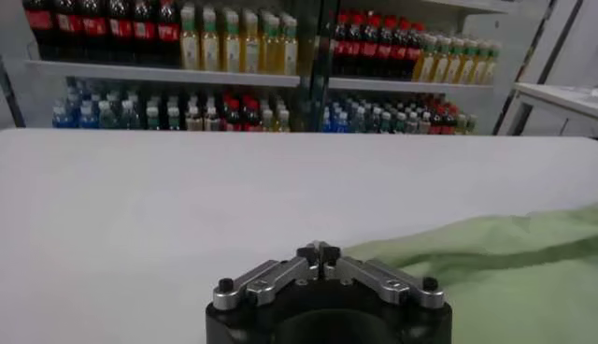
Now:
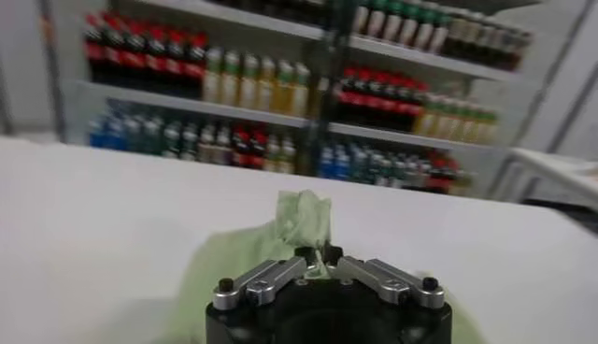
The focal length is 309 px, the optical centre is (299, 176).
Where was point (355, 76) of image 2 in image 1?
[348, 22]
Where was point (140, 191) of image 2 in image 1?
[150, 177]
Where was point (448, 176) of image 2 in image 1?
[451, 122]
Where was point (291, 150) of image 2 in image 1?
[287, 114]
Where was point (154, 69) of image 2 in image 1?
[119, 36]
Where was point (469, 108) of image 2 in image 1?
[469, 46]
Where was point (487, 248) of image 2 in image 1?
[556, 189]
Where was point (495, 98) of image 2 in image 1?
[492, 33]
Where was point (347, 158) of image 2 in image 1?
[345, 115]
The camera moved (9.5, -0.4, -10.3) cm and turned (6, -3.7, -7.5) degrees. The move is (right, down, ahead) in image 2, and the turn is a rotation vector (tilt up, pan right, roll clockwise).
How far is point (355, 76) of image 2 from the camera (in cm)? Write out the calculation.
Match in image 1: (348, 22)
Lens distortion: small
Corrected for the turn = (348, 22) rotated by (-6, 3.7, 7.5) degrees = (383, 67)
Disparity in x = 383 - 355 = 28 px
Pixels from centre = 383 - 299 = 84 px
Depth = (focal length * move right - pixels from centre * move ahead) / disparity = (309 * 9.5 - 84 * (-10.3)) / 28 = (2935.5 - (-865.2)) / 28 = 3800.7 / 28 = 135.7 cm
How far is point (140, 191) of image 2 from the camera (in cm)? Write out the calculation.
Match in image 1: (150, 177)
Lens distortion: small
Corrected for the turn = (150, 177) rotated by (-6, 3.7, 7.5) degrees = (173, 191)
Disparity in x = 173 - 140 = 33 px
Pixels from centre = 173 - 299 = -126 px
Depth = (focal length * move right - pixels from centre * move ahead) / disparity = (309 * 9.5 - (-126) * (-10.3)) / 33 = (2935.5 - 1297.8) / 33 = 1637.7 / 33 = 49.6 cm
